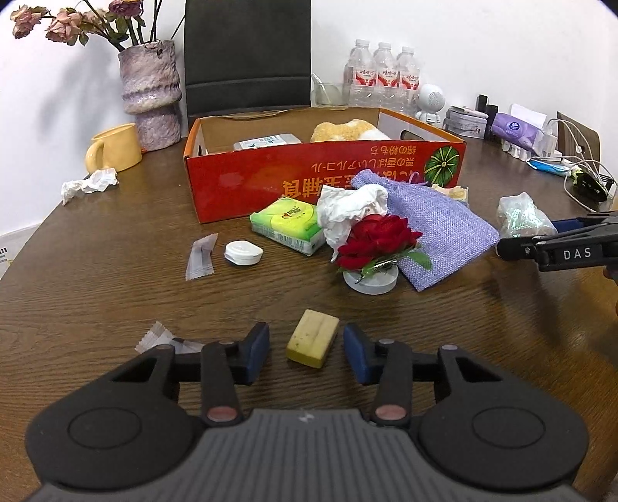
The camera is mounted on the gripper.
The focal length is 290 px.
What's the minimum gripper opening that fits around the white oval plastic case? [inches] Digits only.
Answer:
1.2
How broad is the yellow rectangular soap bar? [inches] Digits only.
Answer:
0.9
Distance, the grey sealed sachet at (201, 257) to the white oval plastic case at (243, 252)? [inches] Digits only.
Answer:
1.4
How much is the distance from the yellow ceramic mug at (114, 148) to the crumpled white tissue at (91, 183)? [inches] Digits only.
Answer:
3.5
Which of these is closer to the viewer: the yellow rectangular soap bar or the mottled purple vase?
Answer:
yellow rectangular soap bar
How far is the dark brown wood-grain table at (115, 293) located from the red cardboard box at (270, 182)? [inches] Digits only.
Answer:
6.9
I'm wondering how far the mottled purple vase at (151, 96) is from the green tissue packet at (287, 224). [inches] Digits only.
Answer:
18.3
